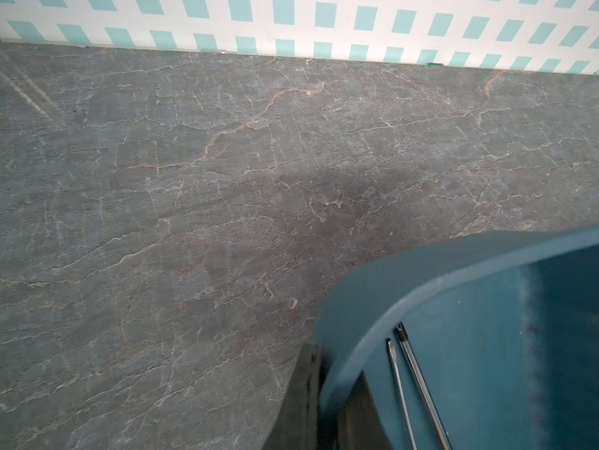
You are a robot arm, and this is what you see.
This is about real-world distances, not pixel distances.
distance from pixel column 505, row 190 to pixel column 457, row 341 is roughly 0.25 metres
Of pixel column 328, row 276 and pixel column 457, row 341, the one nearer the lens is pixel column 457, row 341.
The estimated depth of pixel column 506, row 300 from the camera is 0.14 metres.
From the lens, pixel column 261, row 146 is about 0.31 metres away.
The picture puts pixel column 431, row 389 at a depth of 0.14 metres.
Measured from the camera, pixel column 505, row 190 is 0.29 metres away.
